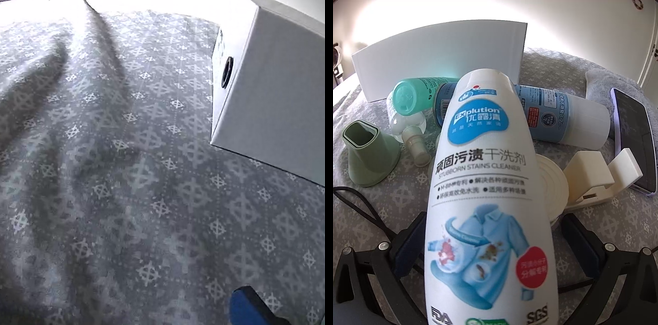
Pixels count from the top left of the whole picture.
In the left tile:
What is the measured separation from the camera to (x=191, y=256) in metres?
0.132

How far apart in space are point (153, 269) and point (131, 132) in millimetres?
98

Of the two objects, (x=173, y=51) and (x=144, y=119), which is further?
(x=173, y=51)

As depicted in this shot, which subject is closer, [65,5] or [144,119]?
[144,119]

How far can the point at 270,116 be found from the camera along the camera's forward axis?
0.177 metres

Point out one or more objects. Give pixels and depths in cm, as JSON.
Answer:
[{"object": "box", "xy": [319, 99], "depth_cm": 16.4}, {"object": "grey patterned bedspread", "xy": [68, 176], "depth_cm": 14.9}]

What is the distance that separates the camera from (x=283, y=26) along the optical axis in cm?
14.3

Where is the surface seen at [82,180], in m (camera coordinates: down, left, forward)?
(0.009, 0.044, 0.149)

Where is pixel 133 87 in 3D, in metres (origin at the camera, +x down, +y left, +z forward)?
(-0.064, 0.023, 0.236)

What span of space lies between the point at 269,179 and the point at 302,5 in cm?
101.4

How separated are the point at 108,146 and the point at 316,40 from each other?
5.86 inches

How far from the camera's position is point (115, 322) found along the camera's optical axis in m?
0.101

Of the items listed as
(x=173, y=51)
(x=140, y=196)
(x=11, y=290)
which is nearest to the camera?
(x=11, y=290)

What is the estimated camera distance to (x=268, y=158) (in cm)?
19.6

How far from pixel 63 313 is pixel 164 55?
10.99 inches

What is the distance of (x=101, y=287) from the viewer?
4.35 inches

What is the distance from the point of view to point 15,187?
0.135 meters

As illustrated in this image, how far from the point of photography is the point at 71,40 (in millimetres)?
292
